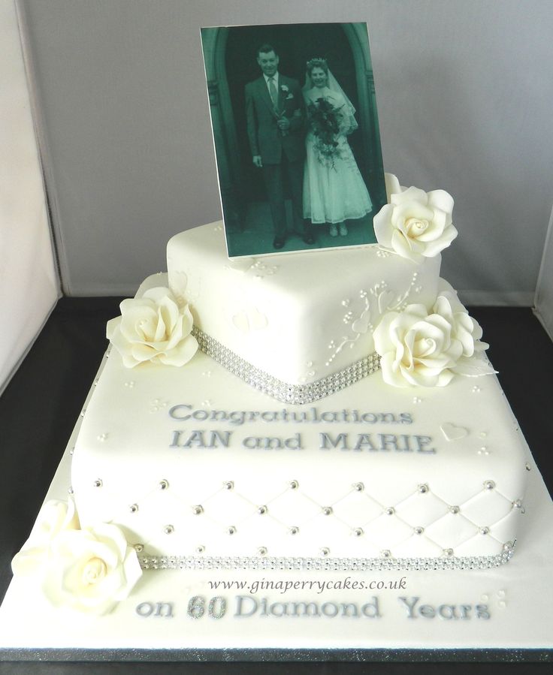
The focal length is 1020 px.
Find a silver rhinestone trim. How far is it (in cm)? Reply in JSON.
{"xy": [325, 562], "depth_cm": 60.0}
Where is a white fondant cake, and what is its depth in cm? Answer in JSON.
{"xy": [306, 447], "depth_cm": 57.6}
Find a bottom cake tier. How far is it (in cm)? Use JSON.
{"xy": [300, 470], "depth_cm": 56.9}
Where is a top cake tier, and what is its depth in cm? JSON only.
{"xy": [293, 310], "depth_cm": 58.4}
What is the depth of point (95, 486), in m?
0.575
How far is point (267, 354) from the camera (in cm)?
60.8
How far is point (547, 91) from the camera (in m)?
0.850
